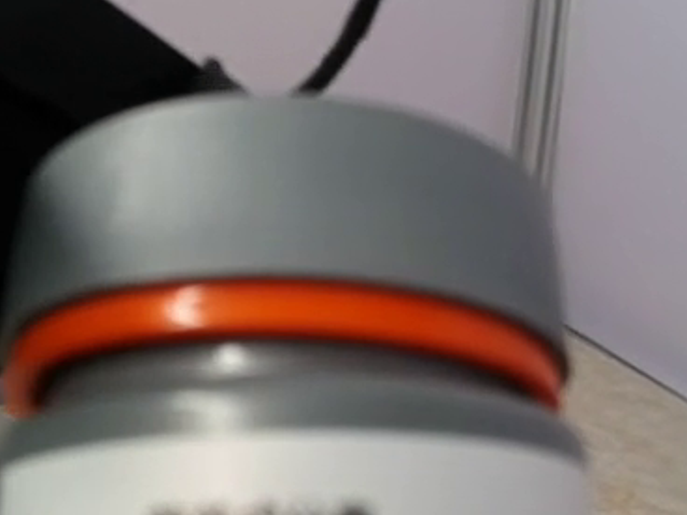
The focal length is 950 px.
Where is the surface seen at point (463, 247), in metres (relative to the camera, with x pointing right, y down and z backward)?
(0.009, -0.001, -0.069)

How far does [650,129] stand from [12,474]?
84.7 cm

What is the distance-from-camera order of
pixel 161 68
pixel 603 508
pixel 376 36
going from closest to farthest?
1. pixel 161 68
2. pixel 603 508
3. pixel 376 36

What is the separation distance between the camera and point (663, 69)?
820mm

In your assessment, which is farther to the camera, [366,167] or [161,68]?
[161,68]

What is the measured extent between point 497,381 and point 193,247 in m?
0.025

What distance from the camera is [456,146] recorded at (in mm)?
71

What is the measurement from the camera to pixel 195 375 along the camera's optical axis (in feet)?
0.200

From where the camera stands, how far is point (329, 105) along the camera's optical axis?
2.67 inches

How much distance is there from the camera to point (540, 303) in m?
0.074

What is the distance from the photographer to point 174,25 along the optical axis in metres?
0.732

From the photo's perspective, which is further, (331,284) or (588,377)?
(588,377)

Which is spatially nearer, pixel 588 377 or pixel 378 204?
pixel 378 204

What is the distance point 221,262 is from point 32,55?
90mm

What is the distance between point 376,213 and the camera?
6.5 cm

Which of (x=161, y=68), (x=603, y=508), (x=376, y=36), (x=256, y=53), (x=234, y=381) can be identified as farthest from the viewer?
(x=376, y=36)

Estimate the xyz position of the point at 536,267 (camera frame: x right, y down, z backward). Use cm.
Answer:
(1.5, 0.1, -7.5)

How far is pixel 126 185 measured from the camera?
0.068 meters

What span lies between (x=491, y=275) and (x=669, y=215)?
81.8 centimetres

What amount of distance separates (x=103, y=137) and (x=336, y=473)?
3.3 centimetres

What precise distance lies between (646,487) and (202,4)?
0.499 m

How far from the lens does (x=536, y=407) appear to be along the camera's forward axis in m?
0.069

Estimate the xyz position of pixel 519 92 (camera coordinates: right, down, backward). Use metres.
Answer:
(0.178, -0.166, -0.951)
